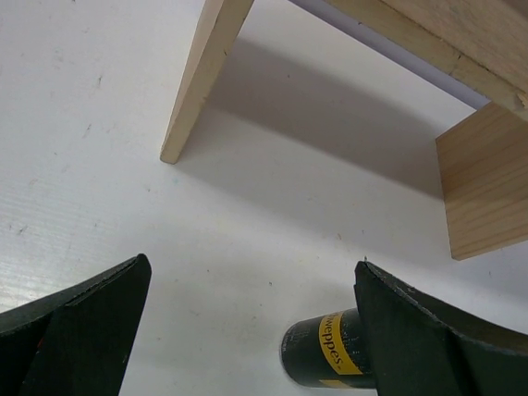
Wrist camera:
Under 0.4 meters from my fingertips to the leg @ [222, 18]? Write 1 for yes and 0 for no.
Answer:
1
